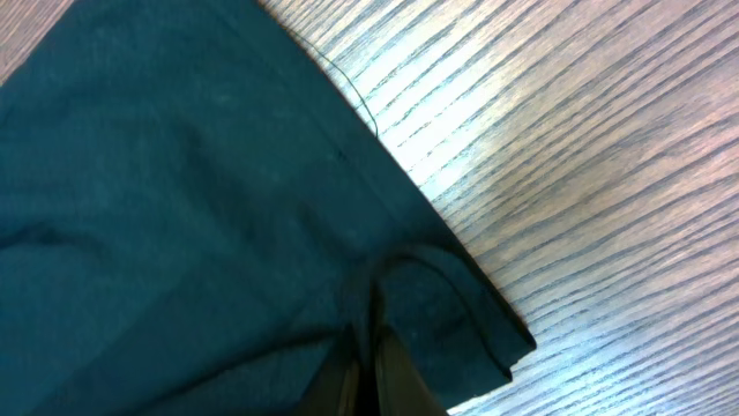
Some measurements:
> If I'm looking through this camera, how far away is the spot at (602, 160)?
6.4 inches.
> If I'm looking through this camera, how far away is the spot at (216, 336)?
8.3 inches.
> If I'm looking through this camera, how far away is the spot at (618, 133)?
6.3 inches.
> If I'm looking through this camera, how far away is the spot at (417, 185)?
7.2 inches.
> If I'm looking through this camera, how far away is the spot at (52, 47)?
8.0 inches.
